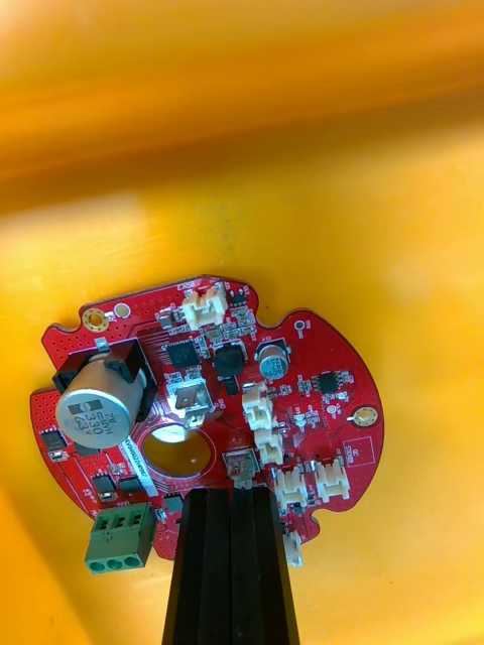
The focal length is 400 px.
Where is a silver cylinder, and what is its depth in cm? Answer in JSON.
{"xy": [99, 403], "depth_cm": 8.1}
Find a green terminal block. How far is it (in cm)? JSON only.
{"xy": [120, 537], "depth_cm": 10.8}
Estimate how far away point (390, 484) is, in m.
0.13
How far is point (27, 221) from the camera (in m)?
0.09
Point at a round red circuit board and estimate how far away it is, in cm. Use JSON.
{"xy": [304, 403], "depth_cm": 10.4}
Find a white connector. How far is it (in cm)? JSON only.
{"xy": [206, 302], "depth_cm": 9.0}
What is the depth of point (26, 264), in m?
0.09
